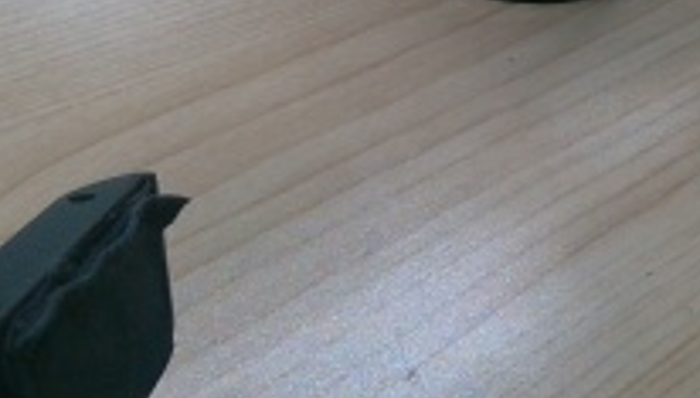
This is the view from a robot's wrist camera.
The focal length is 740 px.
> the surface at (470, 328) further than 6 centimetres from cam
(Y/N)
Y.
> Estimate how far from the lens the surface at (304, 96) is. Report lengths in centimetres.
16.7 centimetres.
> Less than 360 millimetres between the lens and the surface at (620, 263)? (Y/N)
Y.
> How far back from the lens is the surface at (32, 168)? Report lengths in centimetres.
15.3 centimetres.
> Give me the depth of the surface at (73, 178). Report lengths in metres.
0.152 metres.
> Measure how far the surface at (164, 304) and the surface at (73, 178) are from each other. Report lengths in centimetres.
6.1 centimetres.
